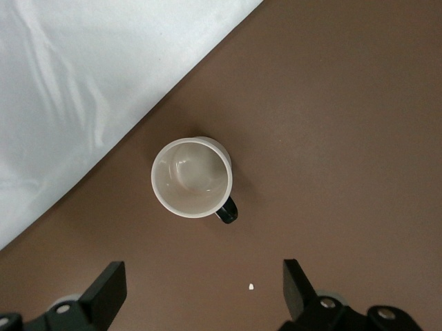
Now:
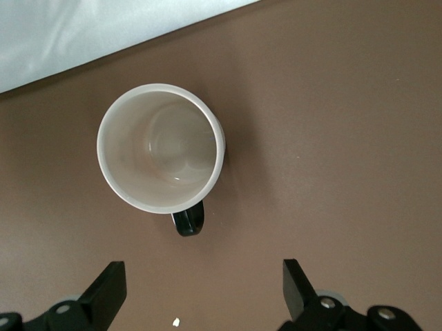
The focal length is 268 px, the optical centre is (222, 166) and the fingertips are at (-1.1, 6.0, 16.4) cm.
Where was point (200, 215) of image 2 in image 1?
[233, 206]
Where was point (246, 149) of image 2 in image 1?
[243, 150]
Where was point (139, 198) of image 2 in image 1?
[191, 212]
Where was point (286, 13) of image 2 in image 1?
[228, 52]
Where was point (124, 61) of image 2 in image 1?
[140, 131]
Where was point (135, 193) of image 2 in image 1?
[188, 210]
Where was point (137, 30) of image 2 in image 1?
[140, 109]
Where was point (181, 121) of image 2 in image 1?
[193, 153]
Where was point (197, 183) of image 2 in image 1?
[221, 187]
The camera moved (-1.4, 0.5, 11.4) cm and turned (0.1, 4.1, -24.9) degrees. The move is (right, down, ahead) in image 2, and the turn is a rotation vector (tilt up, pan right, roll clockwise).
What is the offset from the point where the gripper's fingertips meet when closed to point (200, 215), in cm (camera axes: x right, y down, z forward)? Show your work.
In image 1: (233, 206)
Lens distortion: small
With the camera's turn undone = (233, 206) rotated by (-0.1, -4.1, 24.9) degrees = (196, 203)
Disparity in y = 203 - 215 = -12 px
Pixels from centre = 203 - 166 = 37 px
Depth = (focal length × move down - pixels from centre × move ahead) / disparity = (268 × 0.5 - 37 × 11.4) / (-12) = (134 - 421.8) / (-12) = -287.8 / (-12) = 24.0 cm
Right of the camera = (x - centre x) × depth / focal length = (200 - 222) × 24.0 / 268 = -2.0 cm
Down from the camera = (y - centre y) × depth / focal length = (215 - 166) × 24.0 / 268 = 4.4 cm
Offset = (right, down, depth) - fingertips = (-2.0, 4.4, 24.0) - (-1.1, 6.0, 16.4) = (-0.9, -1.6, 7.6) cm
If I closed now, would that point be between the fingertips? no
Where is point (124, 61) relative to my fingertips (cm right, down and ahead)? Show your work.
In image 1: (140, 131)
Lens distortion: small
With the camera's turn undone = (140, 131) rotated by (-0.1, -4.1, 24.9) degrees = (142, 95)
Disparity in y = 95 - 61 = 34 px
Pixels from centre = 95 - 166 = -71 px
Depth = (focal length × move down - pixels from centre × move ahead) / disparity = (268 × 0.5 - (-71) × 11.4) / 34 = (134 - (-809.4)) / 34 = 943.4 / 34 = 27.7 cm
Right of the camera ≈ -10.2 cm
Down from the camera ≈ -11.0 cm
Offset = (right, down, depth) - fingertips = (-10.2, -11.0, 27.7) - (-1.1, 6.0, 16.4) = (-9.1, -17.0, 11.3) cm
If I closed now, would that point be between the fingertips? no
